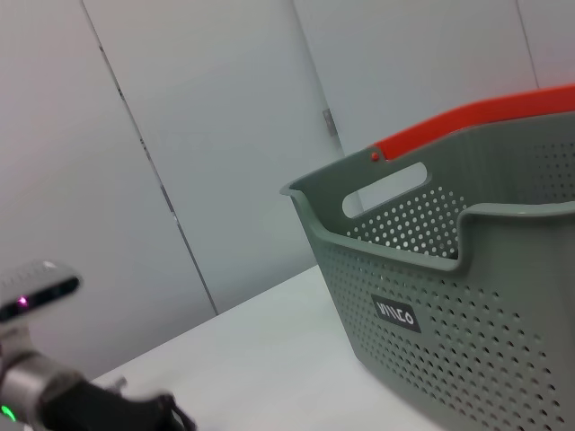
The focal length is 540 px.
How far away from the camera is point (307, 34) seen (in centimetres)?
86.0

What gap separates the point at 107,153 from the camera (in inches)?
31.97

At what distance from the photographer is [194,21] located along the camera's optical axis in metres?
0.816

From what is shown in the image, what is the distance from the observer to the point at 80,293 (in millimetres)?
836

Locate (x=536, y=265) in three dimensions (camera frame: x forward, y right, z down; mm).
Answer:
(258, 115, 22)

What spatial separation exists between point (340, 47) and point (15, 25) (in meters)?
0.451

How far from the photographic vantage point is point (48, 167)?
0.791m

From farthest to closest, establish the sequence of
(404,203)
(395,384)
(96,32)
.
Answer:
(96,32) → (404,203) → (395,384)

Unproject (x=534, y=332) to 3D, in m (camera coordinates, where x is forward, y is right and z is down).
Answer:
(0.282, 0.124, 0.059)

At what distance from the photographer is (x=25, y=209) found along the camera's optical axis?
0.793 metres

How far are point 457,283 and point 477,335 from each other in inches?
1.42

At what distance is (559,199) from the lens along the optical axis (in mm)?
547

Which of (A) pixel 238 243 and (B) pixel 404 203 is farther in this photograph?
(A) pixel 238 243

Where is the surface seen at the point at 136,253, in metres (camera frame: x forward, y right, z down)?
(0.850, -0.244, 0.055)

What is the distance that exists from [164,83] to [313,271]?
1.218 feet

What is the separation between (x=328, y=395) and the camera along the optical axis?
0.533m

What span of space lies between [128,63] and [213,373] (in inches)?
18.09

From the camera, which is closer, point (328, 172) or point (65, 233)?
point (328, 172)

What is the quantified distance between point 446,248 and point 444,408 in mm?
250

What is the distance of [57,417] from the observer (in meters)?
0.392

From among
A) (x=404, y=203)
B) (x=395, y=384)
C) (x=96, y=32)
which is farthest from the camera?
(x=96, y=32)

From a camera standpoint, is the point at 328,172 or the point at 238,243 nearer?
the point at 328,172

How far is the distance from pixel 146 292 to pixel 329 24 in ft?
1.632
